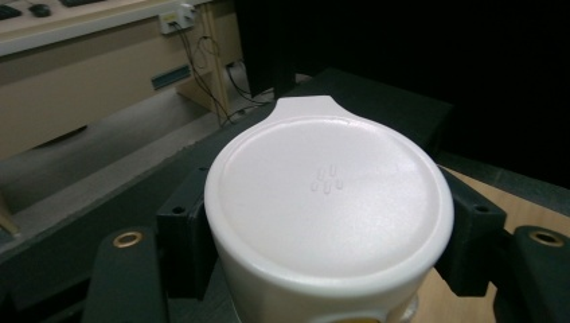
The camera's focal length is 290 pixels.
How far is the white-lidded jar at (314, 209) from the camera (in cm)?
7.2
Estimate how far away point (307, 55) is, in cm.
141.8
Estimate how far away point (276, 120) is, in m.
0.097
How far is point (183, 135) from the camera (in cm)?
196.8
